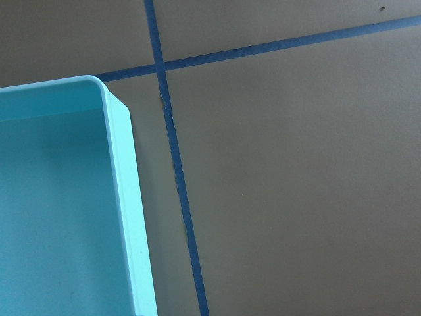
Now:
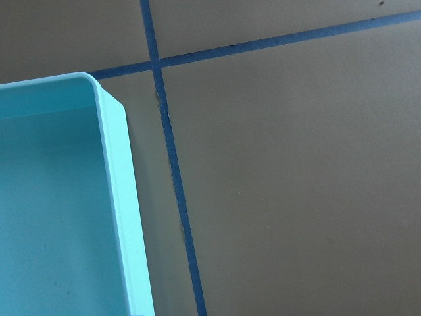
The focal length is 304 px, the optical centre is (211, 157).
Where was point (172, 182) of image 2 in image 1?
[176, 183]
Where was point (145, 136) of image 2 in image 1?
[149, 138]
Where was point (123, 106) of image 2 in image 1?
[128, 109]
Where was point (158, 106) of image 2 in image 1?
[162, 108]
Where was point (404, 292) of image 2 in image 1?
[405, 293]
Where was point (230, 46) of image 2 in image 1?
[233, 50]
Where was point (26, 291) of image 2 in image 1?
[30, 291]
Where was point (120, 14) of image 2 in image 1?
[125, 18]
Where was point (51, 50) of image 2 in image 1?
[57, 53]
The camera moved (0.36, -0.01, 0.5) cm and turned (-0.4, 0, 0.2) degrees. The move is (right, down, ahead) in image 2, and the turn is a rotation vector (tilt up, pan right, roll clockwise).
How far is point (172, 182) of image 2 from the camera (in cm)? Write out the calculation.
Same point in image 1: (176, 183)
Lens distortion: small
Corrected for the turn = (176, 183) rotated by (0.4, 0, -0.2) degrees = (176, 181)
Disparity in x = 176 - 172 = 4 px, too small to triangulate
Depth ≈ 35.1 cm
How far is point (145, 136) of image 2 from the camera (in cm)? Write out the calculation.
Same point in image 1: (149, 138)
Lens distortion: small
Corrected for the turn = (149, 138) rotated by (0.4, 0, -0.2) degrees = (149, 136)
Disparity in x = 149 - 145 = 4 px, too small to triangulate
Depth ≈ 34.8 cm
